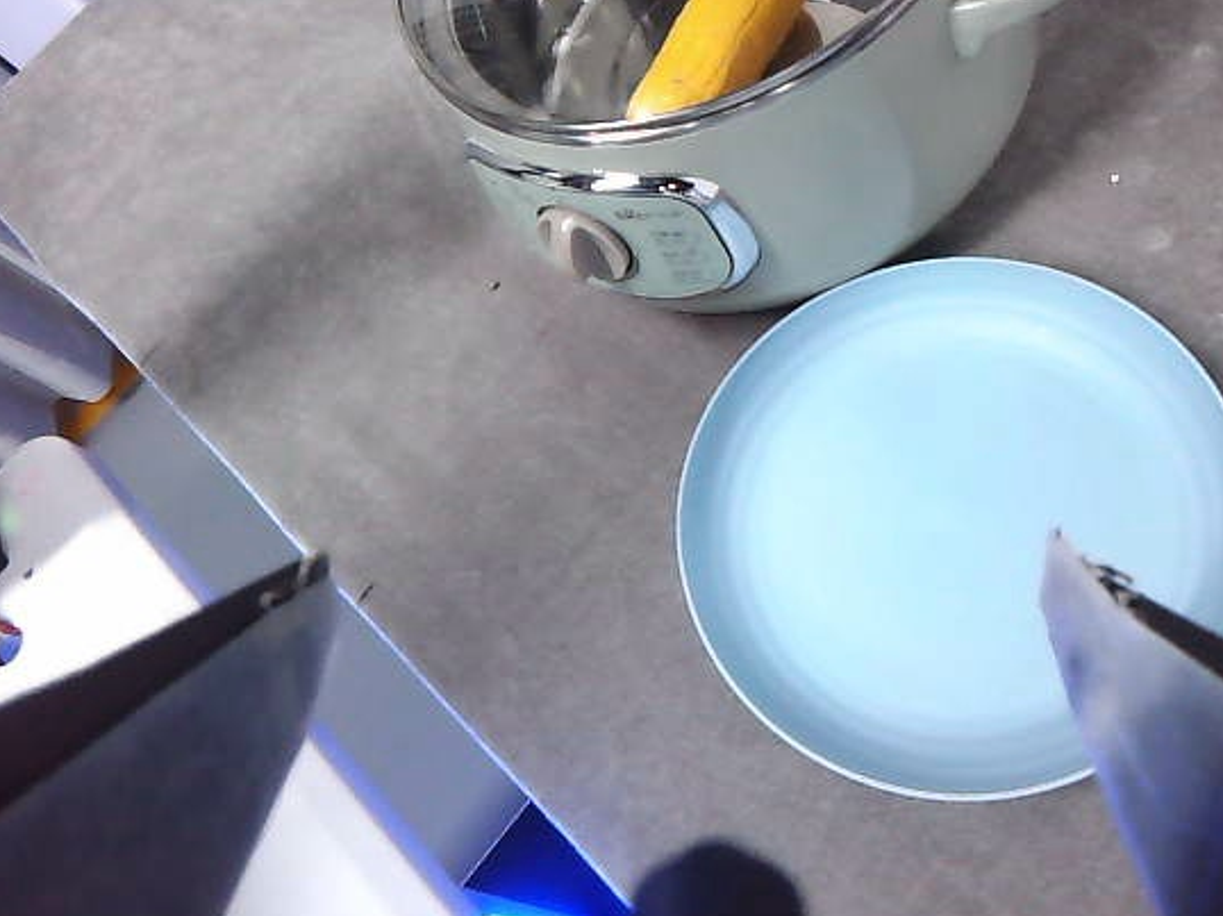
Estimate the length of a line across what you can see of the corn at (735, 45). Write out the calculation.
Actual span ≈ 4.1 cm
Edges: (680, 14), (767, 63)
Span in pixels = sqrt((767 - 680)^2 + (63 - 14)^2) = 100 px
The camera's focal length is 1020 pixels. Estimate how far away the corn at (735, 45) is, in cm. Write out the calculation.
Depth = focal length * actual span / span in pixels = 1020 * 4.1 / 100 = 41.8 cm
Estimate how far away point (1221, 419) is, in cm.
35.2
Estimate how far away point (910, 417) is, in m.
0.406
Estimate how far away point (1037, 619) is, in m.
0.357
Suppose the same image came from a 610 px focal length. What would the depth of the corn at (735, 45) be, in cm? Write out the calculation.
Depth = focal length * actual span / span in pixels = 610 * 4.1 / 100 = 25.0 cm
